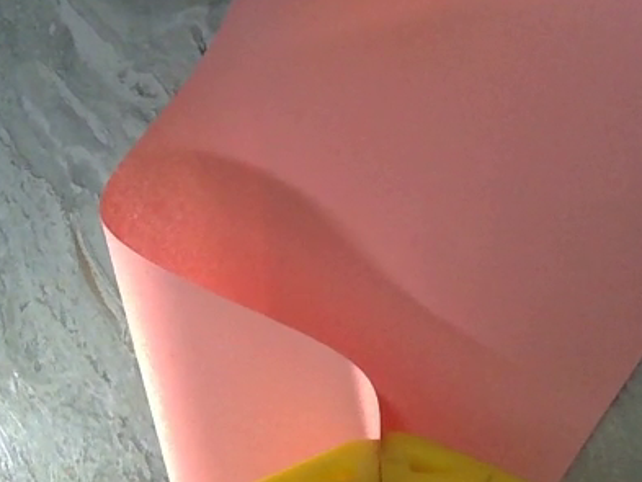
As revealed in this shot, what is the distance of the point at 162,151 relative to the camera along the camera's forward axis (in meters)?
0.138

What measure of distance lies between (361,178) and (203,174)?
0.036 meters

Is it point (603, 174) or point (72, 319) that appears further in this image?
point (72, 319)

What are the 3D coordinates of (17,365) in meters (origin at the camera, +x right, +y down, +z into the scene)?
(-0.075, 0.031, 0.165)

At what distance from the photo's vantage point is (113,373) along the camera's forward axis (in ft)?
0.484

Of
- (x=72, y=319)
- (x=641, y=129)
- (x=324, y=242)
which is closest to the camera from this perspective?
(x=641, y=129)

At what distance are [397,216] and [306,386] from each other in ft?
0.118

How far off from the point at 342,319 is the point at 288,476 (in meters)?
0.040

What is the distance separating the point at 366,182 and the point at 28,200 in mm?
94

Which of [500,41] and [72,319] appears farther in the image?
[72,319]

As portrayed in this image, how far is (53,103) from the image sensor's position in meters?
0.158

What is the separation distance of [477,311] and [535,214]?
0.018 m

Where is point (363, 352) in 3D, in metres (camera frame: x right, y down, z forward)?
(0.008, 0.020, 0.113)

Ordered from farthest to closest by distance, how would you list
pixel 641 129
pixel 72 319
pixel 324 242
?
pixel 72 319
pixel 324 242
pixel 641 129

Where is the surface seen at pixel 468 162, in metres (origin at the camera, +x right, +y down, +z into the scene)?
(0.024, -0.013, 0.102)

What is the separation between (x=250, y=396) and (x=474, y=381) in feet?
0.147

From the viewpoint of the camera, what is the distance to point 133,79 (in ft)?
0.471

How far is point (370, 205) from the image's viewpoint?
0.369 ft

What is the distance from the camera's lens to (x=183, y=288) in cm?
13.3

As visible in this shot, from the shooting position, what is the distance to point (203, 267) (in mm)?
132

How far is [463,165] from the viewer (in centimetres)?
10.3

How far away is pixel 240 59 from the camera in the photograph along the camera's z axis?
0.127 meters

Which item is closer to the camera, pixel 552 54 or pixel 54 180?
pixel 552 54
